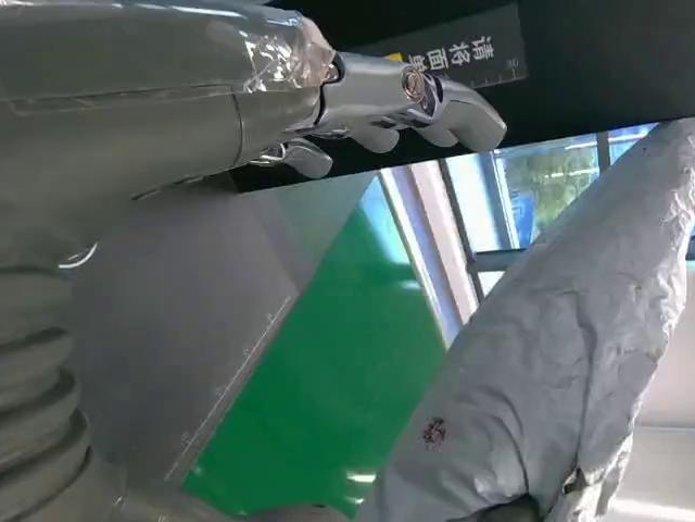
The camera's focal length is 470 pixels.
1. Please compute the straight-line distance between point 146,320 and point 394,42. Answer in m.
0.280 meters
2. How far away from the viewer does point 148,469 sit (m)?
0.369 meters
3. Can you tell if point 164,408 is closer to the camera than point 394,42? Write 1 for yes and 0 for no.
0
